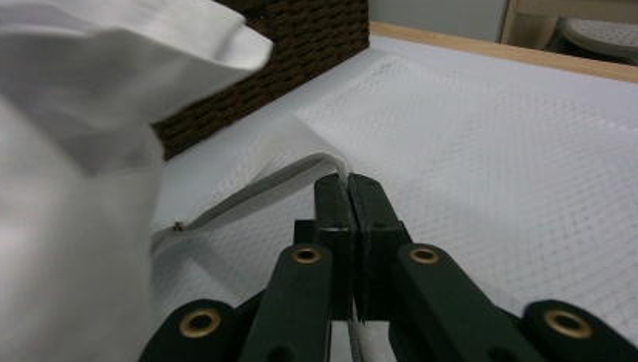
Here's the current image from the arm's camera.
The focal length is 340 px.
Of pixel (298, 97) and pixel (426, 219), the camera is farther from pixel (298, 97).
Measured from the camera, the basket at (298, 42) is three hundred thirty-five millimetres away.
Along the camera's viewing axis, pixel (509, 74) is three hundred twenty millimetres out.
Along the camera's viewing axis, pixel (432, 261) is sixty-nine millimetres out.
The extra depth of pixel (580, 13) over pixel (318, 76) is seven hundred seven millimetres.
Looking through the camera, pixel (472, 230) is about one hundred ninety-six millimetres away.
